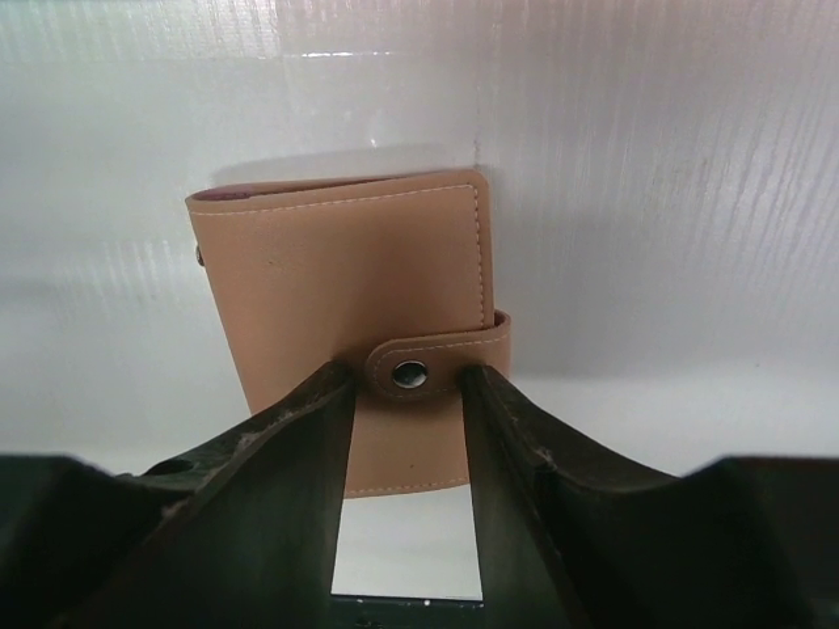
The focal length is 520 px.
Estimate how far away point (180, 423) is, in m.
0.18
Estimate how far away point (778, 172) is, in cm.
13.3
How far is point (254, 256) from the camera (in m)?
0.13
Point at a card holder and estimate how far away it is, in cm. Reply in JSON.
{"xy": [365, 271], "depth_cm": 13.1}
